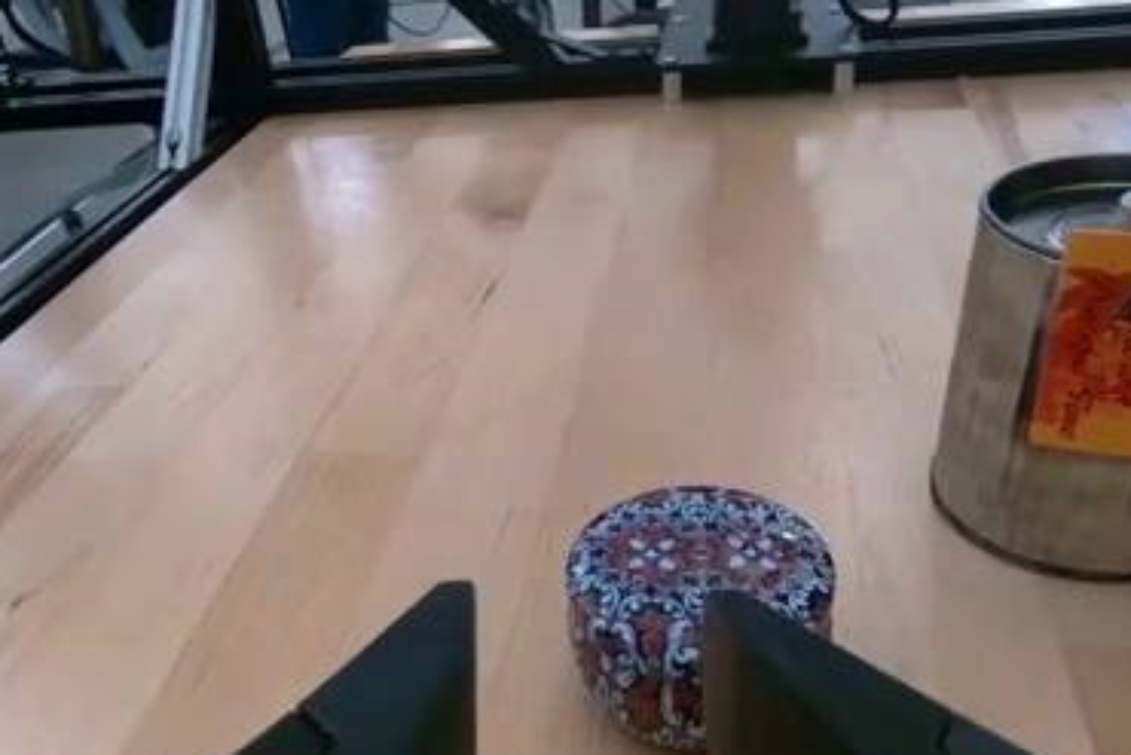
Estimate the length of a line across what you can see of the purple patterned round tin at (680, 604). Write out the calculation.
True size ≈ 6.4 cm
Edge pixels: (589, 687), (786, 508)
Size in the image = sqrt((786 - 589)^2 + (687 - 508)^2) = 266 px
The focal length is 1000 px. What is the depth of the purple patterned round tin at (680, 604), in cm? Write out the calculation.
Depth = focal length * true size / size in the image = 1000 * 6.4 / 266 = 24.1 cm
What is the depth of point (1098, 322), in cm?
23.1
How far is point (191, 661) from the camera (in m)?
0.281
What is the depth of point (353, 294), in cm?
46.4
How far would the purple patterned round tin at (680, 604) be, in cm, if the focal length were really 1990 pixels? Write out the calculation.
Depth = focal length * true size / size in the image = 1990 * 6.4 / 266 = 47.9 cm
